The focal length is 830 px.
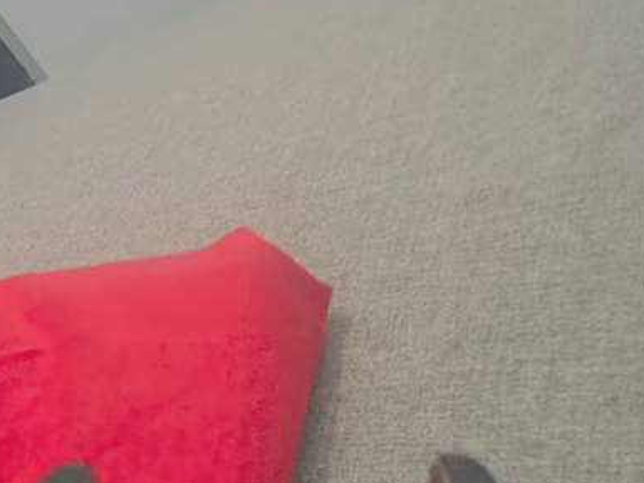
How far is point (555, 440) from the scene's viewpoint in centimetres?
16.2

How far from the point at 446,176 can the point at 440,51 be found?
0.071 meters

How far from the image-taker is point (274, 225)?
0.859ft

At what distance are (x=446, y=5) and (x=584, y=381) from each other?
18.3 cm

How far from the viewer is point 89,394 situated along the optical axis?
0.183m

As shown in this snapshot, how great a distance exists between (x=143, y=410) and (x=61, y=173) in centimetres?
24.4

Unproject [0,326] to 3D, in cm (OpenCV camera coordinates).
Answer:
(-8.3, 2.2, 20.6)

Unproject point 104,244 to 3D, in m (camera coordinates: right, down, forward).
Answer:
(-0.083, 0.001, 0.309)

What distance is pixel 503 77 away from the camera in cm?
25.9

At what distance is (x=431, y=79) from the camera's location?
0.907 ft

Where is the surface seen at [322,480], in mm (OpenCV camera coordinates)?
(0, 54, 181)

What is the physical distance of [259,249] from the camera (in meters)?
0.196

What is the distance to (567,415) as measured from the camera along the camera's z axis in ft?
0.539

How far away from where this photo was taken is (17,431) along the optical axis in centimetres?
18.5

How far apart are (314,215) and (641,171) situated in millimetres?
93

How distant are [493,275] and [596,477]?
0.196 ft

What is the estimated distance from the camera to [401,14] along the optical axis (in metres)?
0.325
